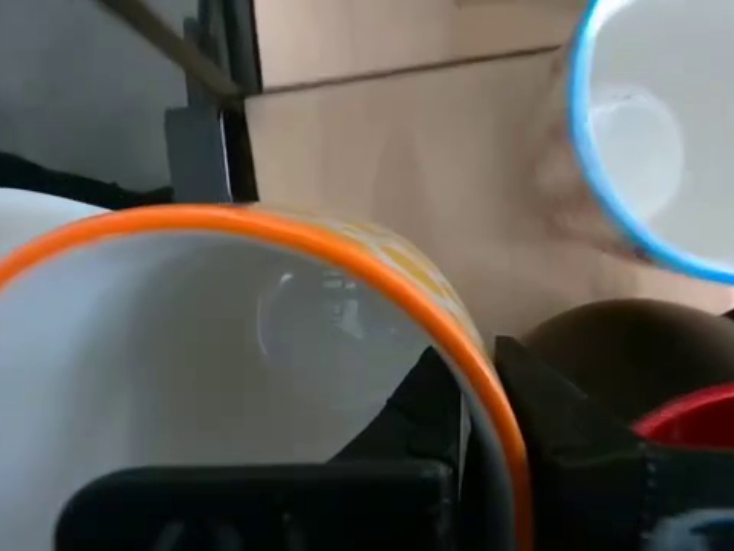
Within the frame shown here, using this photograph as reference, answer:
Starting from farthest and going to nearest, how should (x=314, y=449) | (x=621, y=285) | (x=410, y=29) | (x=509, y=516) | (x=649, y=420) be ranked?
(x=410, y=29)
(x=621, y=285)
(x=314, y=449)
(x=649, y=420)
(x=509, y=516)

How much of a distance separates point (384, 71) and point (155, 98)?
0.13 m

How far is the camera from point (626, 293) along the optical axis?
20.4 centimetres

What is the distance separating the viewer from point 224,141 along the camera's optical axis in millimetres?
214

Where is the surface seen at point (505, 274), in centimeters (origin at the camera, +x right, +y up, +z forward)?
(6.0, 0.0, 21.1)

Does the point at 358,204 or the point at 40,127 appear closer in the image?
the point at 358,204

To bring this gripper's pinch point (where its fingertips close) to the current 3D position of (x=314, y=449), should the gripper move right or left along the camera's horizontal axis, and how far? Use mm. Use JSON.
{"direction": "left", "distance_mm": 39}

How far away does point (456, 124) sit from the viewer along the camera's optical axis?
0.688 feet

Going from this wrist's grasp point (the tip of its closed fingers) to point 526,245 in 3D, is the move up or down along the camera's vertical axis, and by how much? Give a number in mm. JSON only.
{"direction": "up", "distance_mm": 32}

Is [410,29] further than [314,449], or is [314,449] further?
[410,29]

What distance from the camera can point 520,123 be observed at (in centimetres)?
20.7

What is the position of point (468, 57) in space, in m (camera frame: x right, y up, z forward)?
(0.052, 0.111, 0.249)

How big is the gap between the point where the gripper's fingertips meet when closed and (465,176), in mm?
122

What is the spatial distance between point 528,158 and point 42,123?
10.87 inches

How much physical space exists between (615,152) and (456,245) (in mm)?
75

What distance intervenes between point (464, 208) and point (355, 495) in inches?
7.32

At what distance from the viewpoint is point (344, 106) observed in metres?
0.21

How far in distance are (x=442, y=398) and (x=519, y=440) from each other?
0.044 feet

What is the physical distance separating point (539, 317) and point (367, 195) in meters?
0.09

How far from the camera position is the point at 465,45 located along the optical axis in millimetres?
249

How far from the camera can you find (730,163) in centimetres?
15.5

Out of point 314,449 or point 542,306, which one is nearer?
point 314,449

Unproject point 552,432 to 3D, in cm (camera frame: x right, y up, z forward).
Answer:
(2.6, -2.2, 6.6)

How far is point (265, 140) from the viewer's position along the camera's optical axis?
220 millimetres

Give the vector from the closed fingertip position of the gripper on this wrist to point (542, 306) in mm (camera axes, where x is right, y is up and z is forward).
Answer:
(53, 5, 102)

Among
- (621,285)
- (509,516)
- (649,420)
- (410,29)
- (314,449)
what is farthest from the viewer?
(410,29)

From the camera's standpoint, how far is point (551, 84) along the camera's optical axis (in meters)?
0.20
